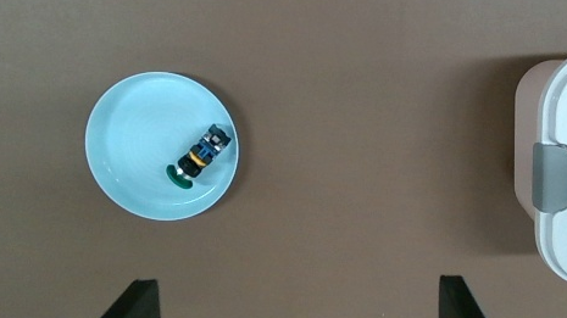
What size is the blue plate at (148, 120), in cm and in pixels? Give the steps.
True size ≈ 18.6 cm
Edges: (85, 146), (238, 146)
Size in the image = 238 - 85 = 153 px
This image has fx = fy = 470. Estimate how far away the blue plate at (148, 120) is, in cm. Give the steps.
Distance = focal length × true size / size in the image = 470 × 18.6 / 153 = 57.1 cm
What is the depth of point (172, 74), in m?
0.557
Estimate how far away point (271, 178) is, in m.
0.597
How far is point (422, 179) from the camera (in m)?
0.598
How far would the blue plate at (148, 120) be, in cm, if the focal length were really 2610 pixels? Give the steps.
Distance = focal length × true size / size in the image = 2610 × 18.6 / 153 = 317.3 cm
